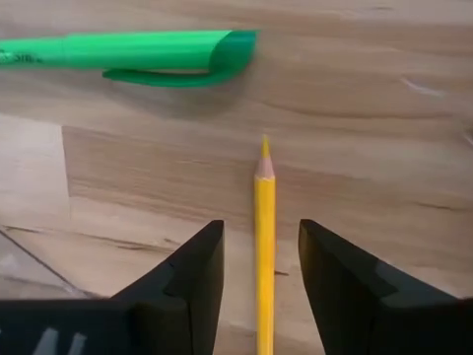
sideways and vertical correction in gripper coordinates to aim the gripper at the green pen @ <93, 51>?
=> left 5.8 centimetres, up 5.8 centimetres
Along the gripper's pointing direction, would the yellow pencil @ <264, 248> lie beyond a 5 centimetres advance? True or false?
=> false
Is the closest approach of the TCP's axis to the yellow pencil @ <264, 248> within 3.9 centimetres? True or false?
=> true
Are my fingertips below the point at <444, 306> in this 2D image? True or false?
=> false
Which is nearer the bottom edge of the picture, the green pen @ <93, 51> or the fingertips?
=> the fingertips
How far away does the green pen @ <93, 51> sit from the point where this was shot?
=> 10.7 centimetres
